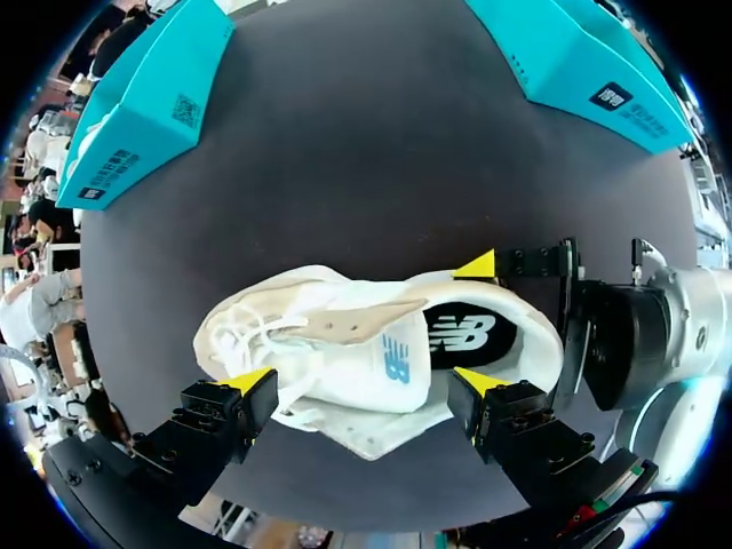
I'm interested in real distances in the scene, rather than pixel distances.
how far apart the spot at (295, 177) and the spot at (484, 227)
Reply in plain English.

The actual distance between the spot at (295, 177) and the spot at (484, 227) is close to 7.2 in.

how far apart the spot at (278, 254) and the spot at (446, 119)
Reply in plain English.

The actual distance between the spot at (278, 254) and the spot at (446, 119) is close to 8.4 in.

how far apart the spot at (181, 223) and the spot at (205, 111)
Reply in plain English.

The actual distance between the spot at (181, 223) and the spot at (205, 111) is close to 6.4 in.

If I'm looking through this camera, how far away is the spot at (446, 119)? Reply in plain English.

Seen from the camera, the spot at (446, 119) lies at a depth of 7.5 in.

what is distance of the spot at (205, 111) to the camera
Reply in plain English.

In this image, the depth of the spot at (205, 111) is roughly 8.5 in.

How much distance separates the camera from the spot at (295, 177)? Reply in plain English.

From the lens, the spot at (295, 177) is about 8.3 in away.

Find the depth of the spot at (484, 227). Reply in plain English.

The picture puts the spot at (484, 227) at a depth of 7.7 in.

